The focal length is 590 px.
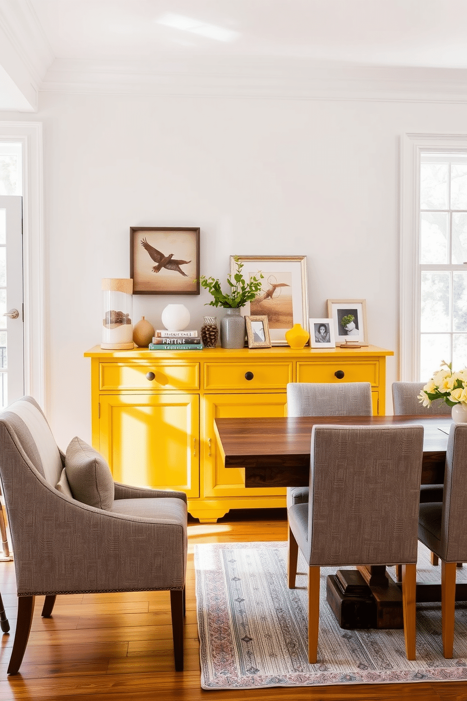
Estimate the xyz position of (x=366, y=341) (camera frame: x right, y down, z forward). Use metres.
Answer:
(0.90, -0.06, 4.01)

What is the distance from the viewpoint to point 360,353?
11.7 ft

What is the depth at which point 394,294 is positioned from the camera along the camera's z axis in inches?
160

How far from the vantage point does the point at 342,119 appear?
13.0 feet

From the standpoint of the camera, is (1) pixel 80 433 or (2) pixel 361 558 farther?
(1) pixel 80 433

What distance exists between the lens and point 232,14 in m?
3.11

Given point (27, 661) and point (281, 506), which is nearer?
point (27, 661)

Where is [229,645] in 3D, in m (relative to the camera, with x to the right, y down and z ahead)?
(-0.02, 1.12, 2.26)

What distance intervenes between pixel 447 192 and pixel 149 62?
7.20 feet

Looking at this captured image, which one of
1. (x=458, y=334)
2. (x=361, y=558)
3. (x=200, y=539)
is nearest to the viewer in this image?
(x=361, y=558)

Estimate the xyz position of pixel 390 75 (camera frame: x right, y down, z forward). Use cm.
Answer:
(103, -181, 390)

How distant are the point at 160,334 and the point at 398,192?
1.88 metres

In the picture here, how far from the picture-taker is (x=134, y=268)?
3879 mm

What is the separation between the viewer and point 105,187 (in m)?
3.86

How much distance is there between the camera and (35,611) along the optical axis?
2.53 m

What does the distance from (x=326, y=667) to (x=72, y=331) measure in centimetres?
257

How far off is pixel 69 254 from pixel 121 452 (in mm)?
1342

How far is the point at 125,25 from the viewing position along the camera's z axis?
3.23m

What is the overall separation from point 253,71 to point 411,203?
1.36 metres

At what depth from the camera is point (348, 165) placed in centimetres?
399

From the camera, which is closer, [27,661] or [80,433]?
[27,661]

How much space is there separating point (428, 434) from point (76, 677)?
5.32 ft

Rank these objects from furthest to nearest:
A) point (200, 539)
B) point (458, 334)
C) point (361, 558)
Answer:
point (458, 334) > point (200, 539) > point (361, 558)
